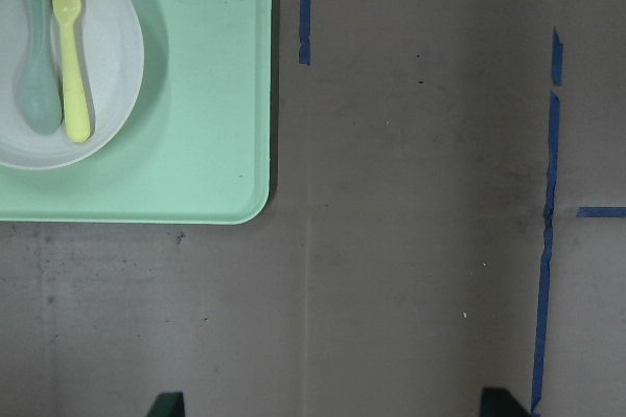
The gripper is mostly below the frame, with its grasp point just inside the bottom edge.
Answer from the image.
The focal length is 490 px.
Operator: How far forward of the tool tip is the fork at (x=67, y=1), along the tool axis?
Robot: 29.0 centimeters
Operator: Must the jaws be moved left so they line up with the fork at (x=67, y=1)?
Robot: yes
